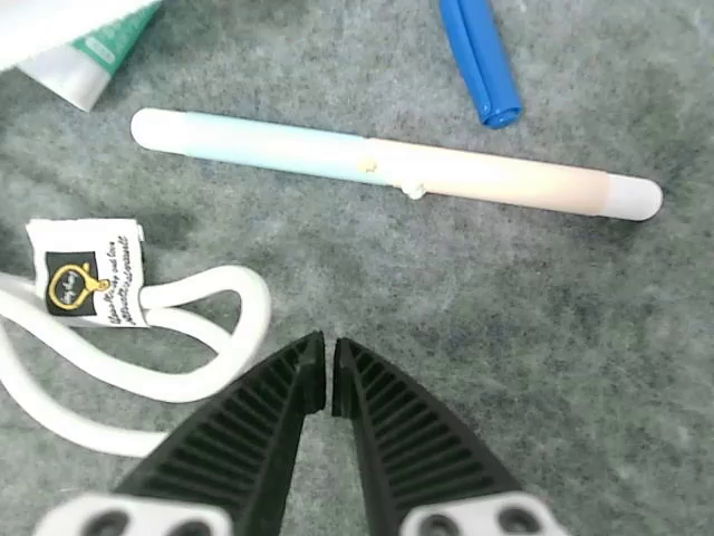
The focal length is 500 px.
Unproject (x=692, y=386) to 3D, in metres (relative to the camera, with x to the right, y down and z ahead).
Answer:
(0.094, 0.034, 0.146)

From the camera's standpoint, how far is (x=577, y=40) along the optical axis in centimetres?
15.0

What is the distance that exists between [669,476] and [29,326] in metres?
0.187

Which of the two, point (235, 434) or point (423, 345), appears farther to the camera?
point (423, 345)

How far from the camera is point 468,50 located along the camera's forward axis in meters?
0.144

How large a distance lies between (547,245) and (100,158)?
0.137m

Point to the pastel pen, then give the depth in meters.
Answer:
[391,168], 0.142 meters

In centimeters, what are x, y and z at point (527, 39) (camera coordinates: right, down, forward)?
(4.8, -6.9, 15.1)

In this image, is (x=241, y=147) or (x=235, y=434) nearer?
(x=235, y=434)

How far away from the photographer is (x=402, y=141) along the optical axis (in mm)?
150

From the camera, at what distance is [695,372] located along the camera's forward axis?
0.146 metres

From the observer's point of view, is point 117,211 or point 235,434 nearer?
point 235,434

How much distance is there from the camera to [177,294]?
0.143 meters

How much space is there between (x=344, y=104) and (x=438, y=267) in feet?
0.186

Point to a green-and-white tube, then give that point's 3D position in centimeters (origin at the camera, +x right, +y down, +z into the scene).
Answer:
[95,50], at (-7.9, -6.3, 14.6)

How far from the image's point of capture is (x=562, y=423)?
14.6 cm

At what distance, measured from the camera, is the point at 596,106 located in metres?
0.149

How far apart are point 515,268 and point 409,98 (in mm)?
60

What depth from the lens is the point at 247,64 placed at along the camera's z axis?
154mm

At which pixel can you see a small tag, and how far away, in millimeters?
(90,285), 145 millimeters
